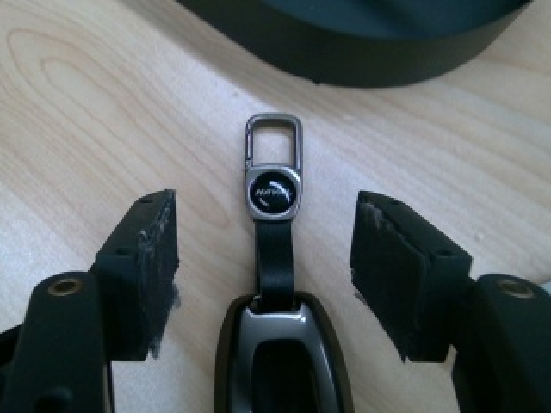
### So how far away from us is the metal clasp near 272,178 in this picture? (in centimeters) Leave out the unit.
13.2

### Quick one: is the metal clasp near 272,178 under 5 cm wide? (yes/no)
Yes

